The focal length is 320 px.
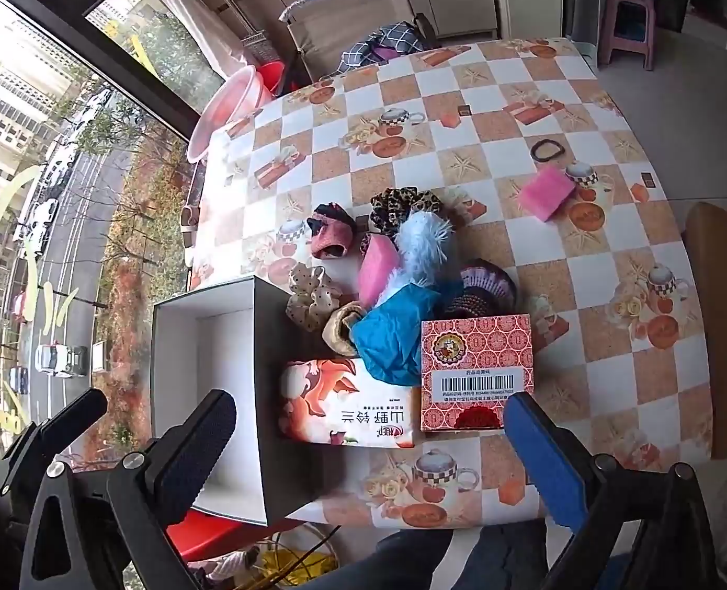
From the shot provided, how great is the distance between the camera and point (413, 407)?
296mm

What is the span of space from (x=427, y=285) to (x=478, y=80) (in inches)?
15.30

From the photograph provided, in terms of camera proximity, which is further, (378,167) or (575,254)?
(378,167)

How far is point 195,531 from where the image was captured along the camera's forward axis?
49.2 centimetres

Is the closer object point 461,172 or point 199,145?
point 461,172

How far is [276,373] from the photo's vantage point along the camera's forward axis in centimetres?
35.7

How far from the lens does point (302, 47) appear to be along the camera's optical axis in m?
0.852

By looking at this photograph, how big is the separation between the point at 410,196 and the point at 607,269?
0.263 m

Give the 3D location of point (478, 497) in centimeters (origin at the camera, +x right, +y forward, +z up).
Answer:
(12.9, 29.3, -22.7)

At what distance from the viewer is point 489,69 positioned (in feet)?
1.397

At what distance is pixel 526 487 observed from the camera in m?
0.278

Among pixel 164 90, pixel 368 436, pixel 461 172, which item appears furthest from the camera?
pixel 164 90

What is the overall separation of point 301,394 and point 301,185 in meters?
0.330

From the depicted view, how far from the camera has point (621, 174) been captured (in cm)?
32.0

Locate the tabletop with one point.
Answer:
[600, 309]

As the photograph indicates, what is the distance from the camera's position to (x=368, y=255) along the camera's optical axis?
0.361 metres

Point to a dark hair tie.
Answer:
[547, 150]

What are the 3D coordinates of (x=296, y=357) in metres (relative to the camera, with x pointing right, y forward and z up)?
(-0.087, 0.411, -0.081)

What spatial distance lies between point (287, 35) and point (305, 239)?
49.22 inches
